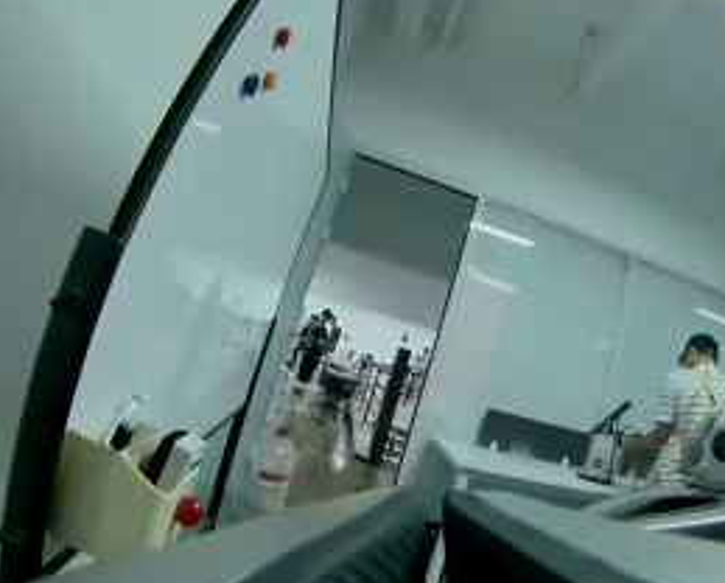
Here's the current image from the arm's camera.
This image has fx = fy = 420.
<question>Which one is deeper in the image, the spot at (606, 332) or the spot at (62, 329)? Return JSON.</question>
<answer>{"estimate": "spot at (606, 332)"}</answer>
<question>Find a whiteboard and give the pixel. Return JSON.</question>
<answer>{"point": [233, 208]}</answer>
